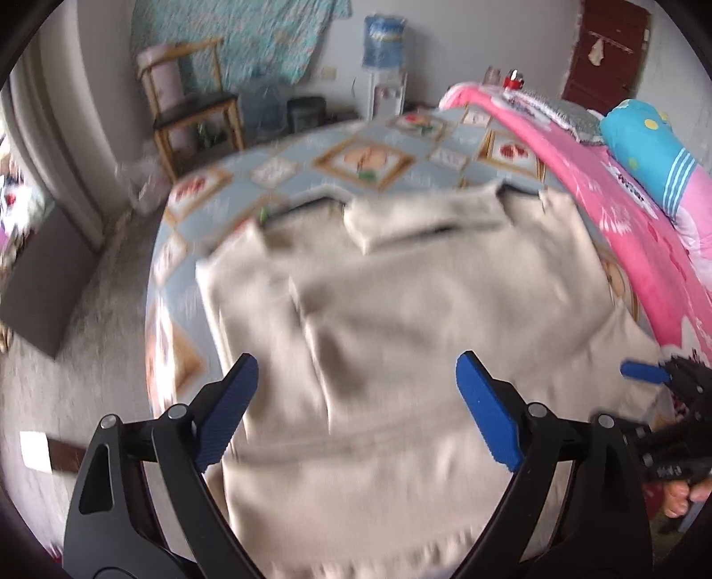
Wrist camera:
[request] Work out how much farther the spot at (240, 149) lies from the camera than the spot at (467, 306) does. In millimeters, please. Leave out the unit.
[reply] 857
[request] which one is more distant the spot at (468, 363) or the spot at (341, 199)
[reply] spot at (341, 199)
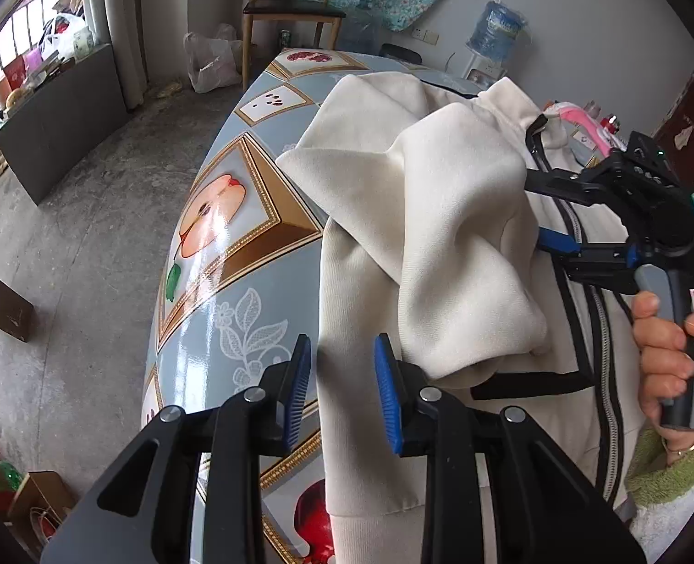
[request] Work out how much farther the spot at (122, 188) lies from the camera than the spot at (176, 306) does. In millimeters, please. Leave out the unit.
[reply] 530
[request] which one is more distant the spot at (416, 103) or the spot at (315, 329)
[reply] spot at (416, 103)
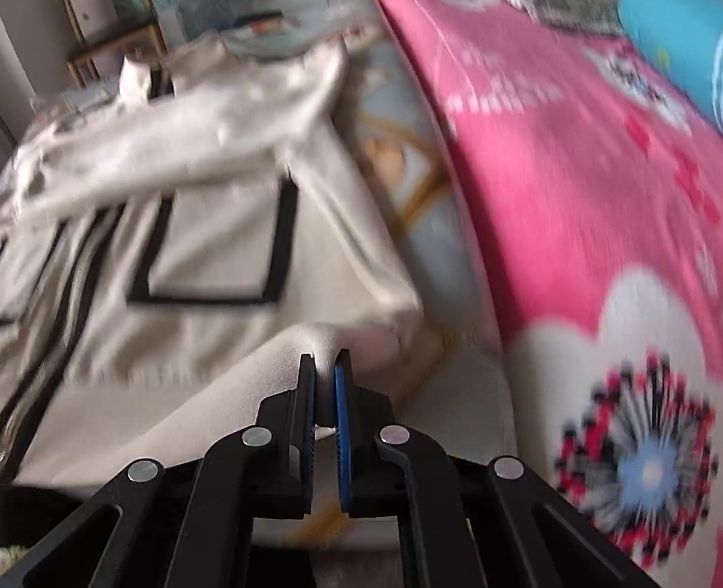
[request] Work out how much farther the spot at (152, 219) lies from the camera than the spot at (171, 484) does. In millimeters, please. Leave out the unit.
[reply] 212
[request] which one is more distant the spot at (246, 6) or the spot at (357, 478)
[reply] spot at (246, 6)
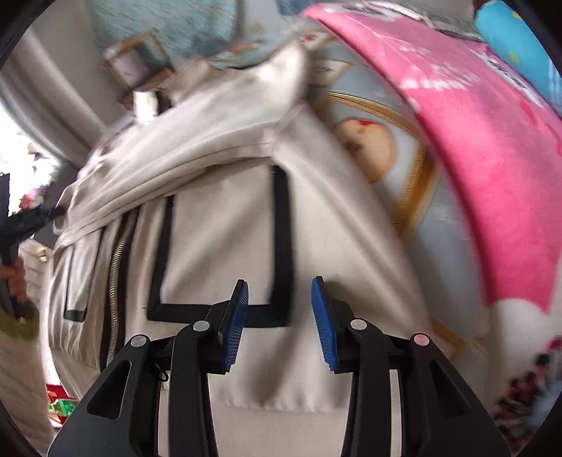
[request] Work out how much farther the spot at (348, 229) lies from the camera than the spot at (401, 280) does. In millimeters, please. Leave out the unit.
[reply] 24
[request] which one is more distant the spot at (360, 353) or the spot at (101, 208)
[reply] spot at (101, 208)
